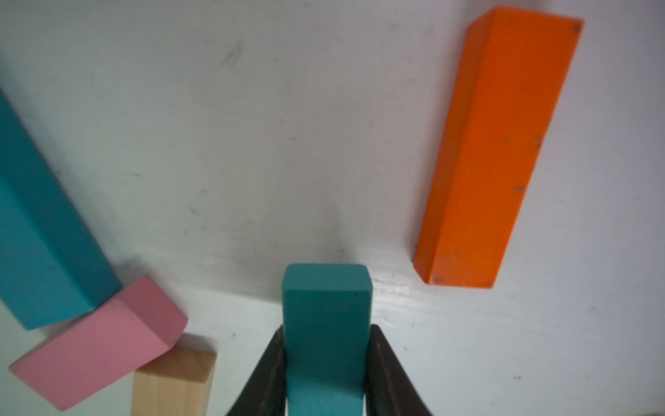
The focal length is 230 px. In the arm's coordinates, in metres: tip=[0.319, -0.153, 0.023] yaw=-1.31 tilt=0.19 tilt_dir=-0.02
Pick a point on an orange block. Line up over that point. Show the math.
Orange block: at (496, 151)
Going straight down, the gripper lands at: (329, 336)
Offset right in the picture ≈ 0.058 m
Offset up in the picture ≈ 0.068 m
Picture right, in the arm's axes = (cos(yaw), sin(yaw)) = (cos(-1.31), sin(-1.31)) = (0.258, -0.966)
Picture up, in the arm's axes = (-sin(yaw), cos(yaw)) = (0.966, 0.258)
Move = offset right × picture right + offset up × picture up = 0.058 × (0.258, -0.966) + 0.068 × (0.966, 0.258) = (0.081, -0.038) m
Goal = tip + move = (0.319, -0.153) + (0.081, -0.038) = (0.400, -0.191) m
Distance to move = √(0.081² + (-0.038)²) = 0.089 m
Already lined up (within 0.02 m)? 0.089 ≥ 0.02, so no
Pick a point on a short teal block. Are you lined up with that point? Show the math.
Short teal block: at (325, 317)
Going straight down, the gripper lands at: (329, 336)
Offset right in the picture ≈ -0.003 m
Offset up in the picture ≈ 0.021 m
Picture right, in the arm's axes = (cos(yaw), sin(yaw)) = (cos(-1.31), sin(-1.31)) = (0.258, -0.966)
Picture up, in the arm's axes = (-sin(yaw), cos(yaw)) = (0.966, 0.258)
Move = offset right × picture right + offset up × picture up = -0.003 × (0.258, -0.966) + 0.021 × (0.966, 0.258) = (0.020, 0.008) m
Goal = tip + move = (0.319, -0.153) + (0.020, 0.008) = (0.339, -0.145) m
Distance to move = √(0.020² + 0.008²) = 0.022 m
Lined up (within 0.02 m)? 0.022 ≥ 0.02, so no
